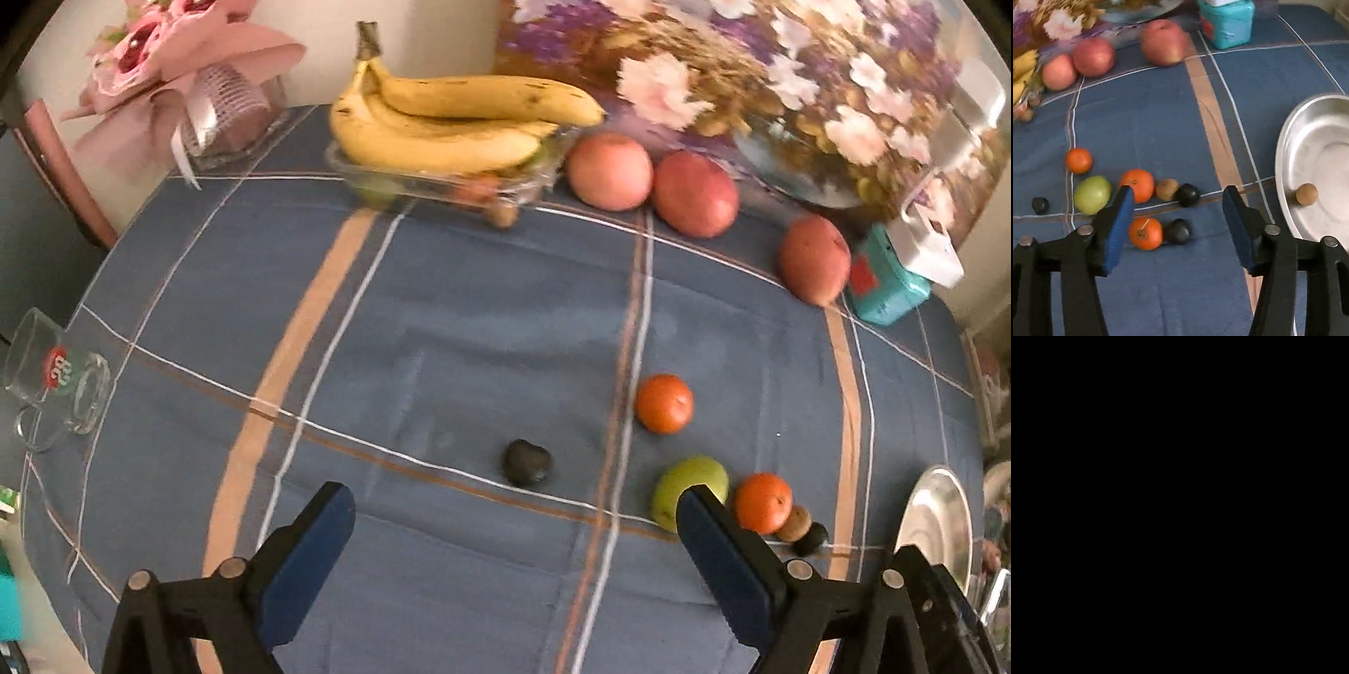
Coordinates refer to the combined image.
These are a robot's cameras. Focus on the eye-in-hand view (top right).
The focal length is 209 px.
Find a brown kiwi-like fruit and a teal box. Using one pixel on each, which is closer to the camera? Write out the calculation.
Brown kiwi-like fruit: at (1167, 189), depth ≈ 22.1 cm
Teal box: at (1227, 21), depth ≈ 29.0 cm
Comparison: 22.1 < 29.0
Closer to the camera: brown kiwi-like fruit
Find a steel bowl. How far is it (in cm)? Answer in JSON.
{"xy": [1290, 141], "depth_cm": 22.4}
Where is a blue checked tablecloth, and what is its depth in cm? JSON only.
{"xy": [1151, 121], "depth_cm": 28.4}
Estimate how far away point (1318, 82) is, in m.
0.28
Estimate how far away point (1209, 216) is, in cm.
21.7
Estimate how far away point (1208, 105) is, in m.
0.28
